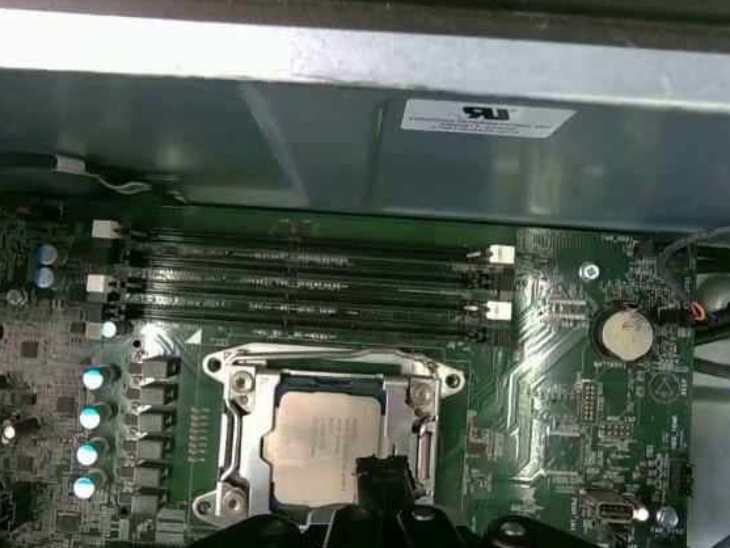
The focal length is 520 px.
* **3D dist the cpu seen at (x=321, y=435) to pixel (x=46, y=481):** 4 inches
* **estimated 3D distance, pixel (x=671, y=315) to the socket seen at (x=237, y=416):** 7 inches
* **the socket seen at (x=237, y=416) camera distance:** 8 inches
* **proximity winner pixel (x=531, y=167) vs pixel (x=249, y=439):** Pixel (x=531, y=167)
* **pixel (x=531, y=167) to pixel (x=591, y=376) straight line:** 5 inches
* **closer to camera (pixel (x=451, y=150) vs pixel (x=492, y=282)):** Pixel (x=451, y=150)
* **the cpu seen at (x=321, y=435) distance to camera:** 8 inches
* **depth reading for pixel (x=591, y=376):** 8 inches
